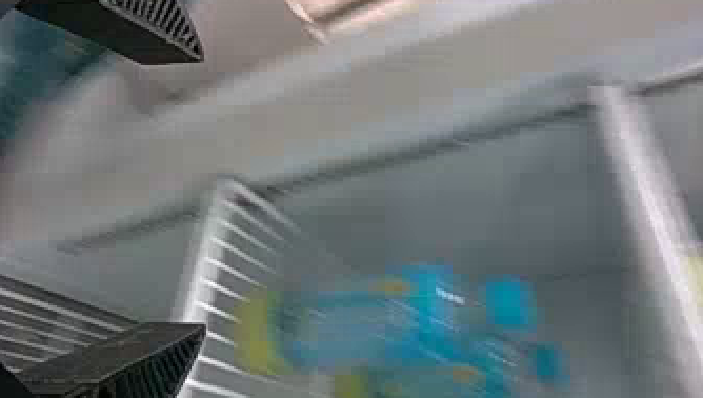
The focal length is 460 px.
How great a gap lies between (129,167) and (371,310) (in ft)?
1.01

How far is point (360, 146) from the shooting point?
34.0 cm

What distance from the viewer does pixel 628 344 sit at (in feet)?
1.59

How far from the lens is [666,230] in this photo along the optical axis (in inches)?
7.77

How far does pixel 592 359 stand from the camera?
49.5 centimetres

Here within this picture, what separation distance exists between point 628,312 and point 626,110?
1.135 feet

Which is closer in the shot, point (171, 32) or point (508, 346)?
point (171, 32)

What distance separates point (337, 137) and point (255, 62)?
0.90 meters

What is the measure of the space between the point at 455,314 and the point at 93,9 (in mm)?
236

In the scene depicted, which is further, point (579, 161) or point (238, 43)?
point (238, 43)

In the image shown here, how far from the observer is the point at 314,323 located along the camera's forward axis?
0.997ft

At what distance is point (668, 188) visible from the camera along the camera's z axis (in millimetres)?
367

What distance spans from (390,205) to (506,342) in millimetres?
154

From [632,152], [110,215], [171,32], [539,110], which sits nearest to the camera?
[171,32]

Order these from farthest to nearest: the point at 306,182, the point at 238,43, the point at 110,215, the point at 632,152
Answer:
the point at 238,43, the point at 110,215, the point at 306,182, the point at 632,152

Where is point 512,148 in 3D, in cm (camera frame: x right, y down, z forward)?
(12.1, -3.8, 33.7)

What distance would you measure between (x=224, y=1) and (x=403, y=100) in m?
0.88

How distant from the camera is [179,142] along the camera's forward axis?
42.1cm

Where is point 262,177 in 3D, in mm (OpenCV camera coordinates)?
(-73, -18, 379)

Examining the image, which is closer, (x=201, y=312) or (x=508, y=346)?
(x=201, y=312)

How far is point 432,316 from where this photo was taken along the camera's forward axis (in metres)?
0.27

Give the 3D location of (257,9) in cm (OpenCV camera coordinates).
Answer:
(-21.3, -43.2, 103.5)

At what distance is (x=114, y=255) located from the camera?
547mm
